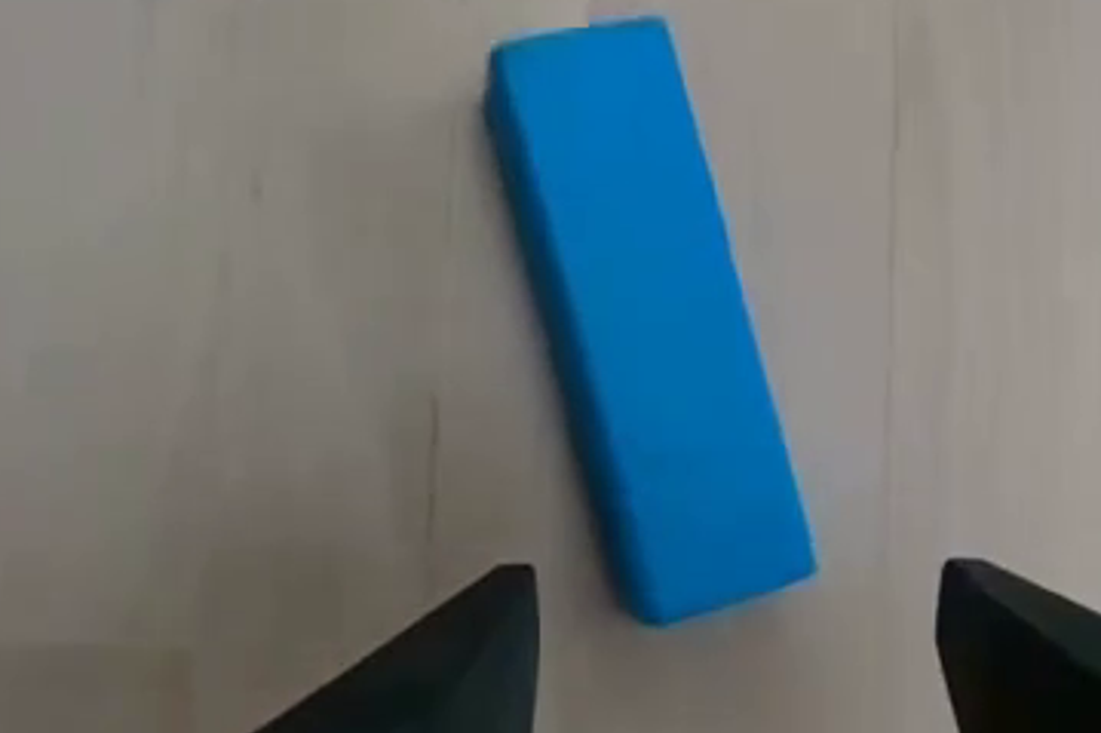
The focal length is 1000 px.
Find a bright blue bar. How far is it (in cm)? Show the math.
Pixel: (651, 360)
Edge pixels: (563, 28), (724, 604)
Span in the image = √((724 - 563)² + (604 - 28)²) = 598 px
Actual span ≈ 7.5 cm
Depth = focal length × actual span / span in the image = 1000 × 7.5 / 598 = 12.5 cm
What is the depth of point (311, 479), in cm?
13.1
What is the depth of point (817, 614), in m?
0.143
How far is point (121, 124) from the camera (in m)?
0.129
